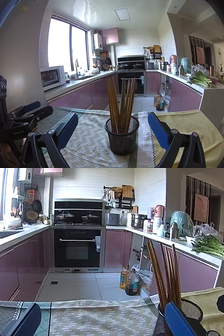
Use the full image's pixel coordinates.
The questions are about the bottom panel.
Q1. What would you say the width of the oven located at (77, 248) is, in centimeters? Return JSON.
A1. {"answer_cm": 88.6}

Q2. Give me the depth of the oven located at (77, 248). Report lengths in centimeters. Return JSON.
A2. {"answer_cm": 250.4}

